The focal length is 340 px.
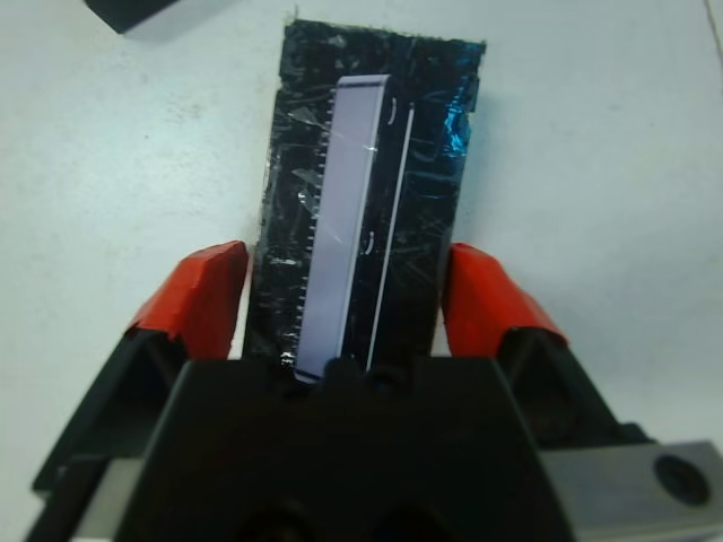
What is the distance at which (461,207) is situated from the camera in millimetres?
118

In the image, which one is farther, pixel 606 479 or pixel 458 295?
pixel 458 295

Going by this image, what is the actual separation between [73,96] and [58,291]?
0.235 feet

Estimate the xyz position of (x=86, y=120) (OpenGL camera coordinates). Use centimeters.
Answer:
(-9.0, 5.8, -12.0)

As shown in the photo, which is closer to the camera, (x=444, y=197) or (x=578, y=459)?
(x=578, y=459)

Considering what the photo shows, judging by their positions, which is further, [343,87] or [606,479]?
[343,87]

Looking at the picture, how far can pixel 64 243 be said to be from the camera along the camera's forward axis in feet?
0.414

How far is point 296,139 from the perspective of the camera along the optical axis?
0.324 ft

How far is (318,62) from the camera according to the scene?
95 millimetres

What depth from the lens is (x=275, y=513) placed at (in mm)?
42

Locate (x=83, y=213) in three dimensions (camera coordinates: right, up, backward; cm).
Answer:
(-9.4, 2.6, -12.4)

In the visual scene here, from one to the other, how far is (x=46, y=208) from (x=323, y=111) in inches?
4.33

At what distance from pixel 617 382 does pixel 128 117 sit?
200mm

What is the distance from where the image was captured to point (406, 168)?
0.096 meters

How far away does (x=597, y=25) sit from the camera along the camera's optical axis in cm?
10.9

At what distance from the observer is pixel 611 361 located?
0.122 metres

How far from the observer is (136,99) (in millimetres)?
118

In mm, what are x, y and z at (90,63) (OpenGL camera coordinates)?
(-88, 78, -118)

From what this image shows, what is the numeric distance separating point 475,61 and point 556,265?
72mm

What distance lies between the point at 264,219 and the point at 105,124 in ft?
0.239

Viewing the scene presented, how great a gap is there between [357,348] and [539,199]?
0.081m
